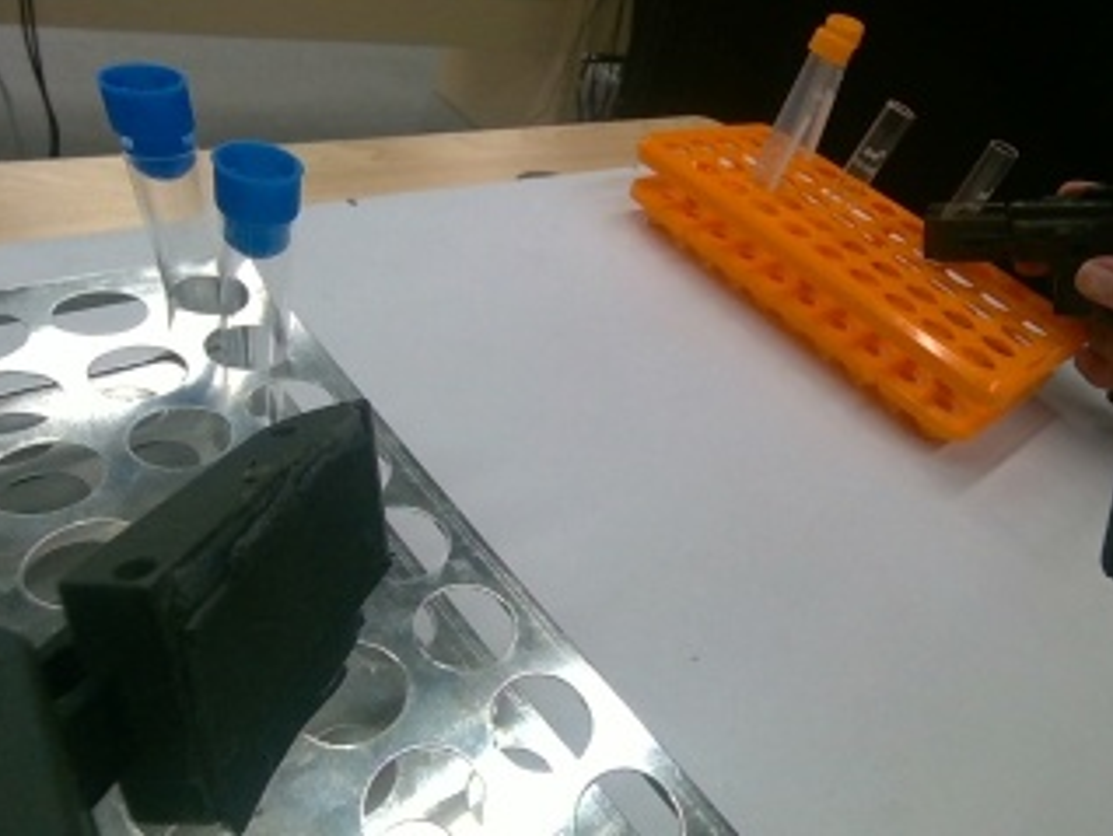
Input: Is `depth(the blue cap at pixel (253, 169)) - depth(the orange-capped tube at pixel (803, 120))` positive or negative?
Output: negative
Input: If the orange-capped tube must leave the photo by the nearest side, which way does it travel, left or right?
Output: right
Input: Which edge should a side-to-side scan start from, left or right, if the orange-capped tube is meant to come ahead of the blue cap at pixel (253, 169)?
Output: right
